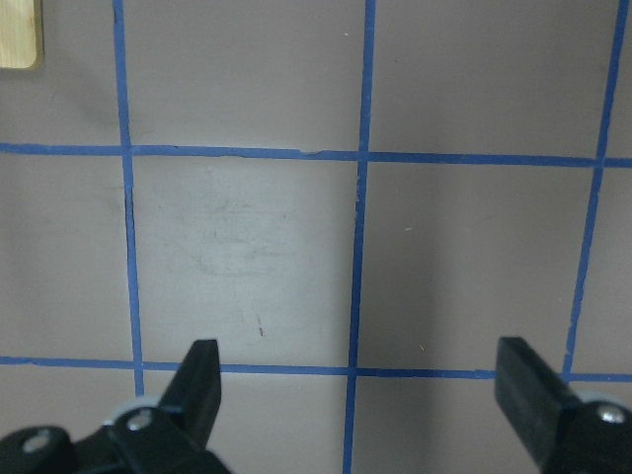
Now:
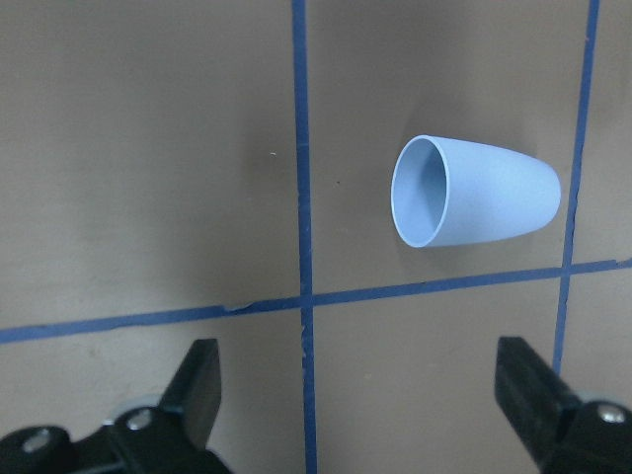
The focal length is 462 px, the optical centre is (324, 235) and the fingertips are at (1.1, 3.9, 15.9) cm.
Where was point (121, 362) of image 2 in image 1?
[224, 181]
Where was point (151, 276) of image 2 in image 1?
[249, 120]
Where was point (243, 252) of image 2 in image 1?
[318, 109]
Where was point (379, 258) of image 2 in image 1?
[427, 128]
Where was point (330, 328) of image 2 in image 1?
[381, 181]
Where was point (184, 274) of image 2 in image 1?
[273, 121]
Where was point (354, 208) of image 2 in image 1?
[407, 85]
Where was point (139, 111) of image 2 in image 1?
out of view
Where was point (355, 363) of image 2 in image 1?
[398, 215]
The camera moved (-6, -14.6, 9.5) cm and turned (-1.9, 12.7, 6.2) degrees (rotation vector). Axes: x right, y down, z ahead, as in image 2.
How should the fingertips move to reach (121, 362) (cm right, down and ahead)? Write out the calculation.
Same point in image 1: (224, 181)
Lens distortion: small
Without the rotation = (224, 181) rotated by (1.9, -12.7, -6.2) degrees = (102, 178)
Parallax in y = 178 - 362 = -184 px
Pixels from centre = 178 - 235 = -57 px
Depth = (focal length * move down - pixels from centre * move ahead) / parallax = (462 * (-14.6) - (-57) * 9.5) / (-184) = (-6745.2 - (-541.5)) / (-184) = -6203.7 / (-184) = 33.7 cm
Right of the camera = (x - centre x) * depth / focal length = (121 - 324) * 33.7 / 462 = -14.8 cm
Down from the camera = (y - centre y) * depth / focal length = (362 - 235) * 33.7 / 462 = 9.3 cm
From the fingertips = (right, down, depth) - fingertips = (-14.8, 9.3, 33.7) - (1.1, 3.9, 15.9) = (-15.9, 5.4, 17.8) cm
Between the fingers? no
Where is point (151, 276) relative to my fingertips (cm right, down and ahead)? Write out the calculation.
Same point in image 1: (249, 120)
Lens distortion: small
Without the rotation = (249, 120) rotated by (1.9, -12.7, -6.2) degrees = (123, 110)
Parallax in y = 110 - 276 = -166 px
Pixels from centre = 110 - 235 = -125 px
Depth = (focal length * move down - pixels from centre * move ahead) / parallax = (462 * (-14.6) - (-125) * 9.5) / (-166) = (-6745.2 - (-1187.5)) / (-166) = -5557.7 / (-166) = 33.5 cm
Right of the camera = (x - centre x) * depth / focal length = (151 - 324) * 33.5 / 462 = -12.5 cm
Down from the camera = (y - centre y) * depth / focal length = (276 - 235) * 33.5 / 462 = 3.0 cm
From the fingertips = (right, down, depth) - fingertips = (-12.5, 3.0, 33.5) - (1.1, 3.9, 15.9) = (-13.6, -0.9, 17.6) cm
Between the fingers? no
